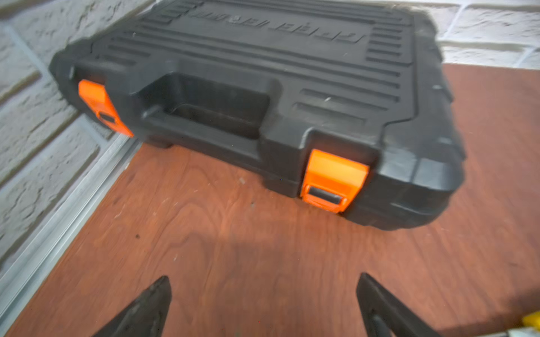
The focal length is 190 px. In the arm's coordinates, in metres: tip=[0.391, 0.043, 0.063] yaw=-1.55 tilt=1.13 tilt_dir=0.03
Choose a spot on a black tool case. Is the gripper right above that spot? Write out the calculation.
Black tool case: pixel (263, 88)
Going straight down, the gripper lands at: (268, 296)
Error right in the picture: about 0.000 m
Error up in the picture: about 0.122 m
Picture right, in the arm's axes = (cos(yaw), sin(yaw)) = (cos(-1.55), sin(-1.55)) = (0.021, -1.000)
Picture up, in the arm's axes = (-sin(yaw), cos(yaw)) = (1.000, 0.021)
Move = error right * picture right + error up * picture up = 0.000 * (0.021, -1.000) + 0.122 * (1.000, 0.021) = (0.122, 0.003) m
New position = tip + move = (0.391, 0.043) + (0.122, 0.003) = (0.513, 0.046) m
Length of the move = sqrt(0.122^2 + 0.003^2) = 0.122 m
Lined up (within 0.02 m)? 0.122 >= 0.02, so no
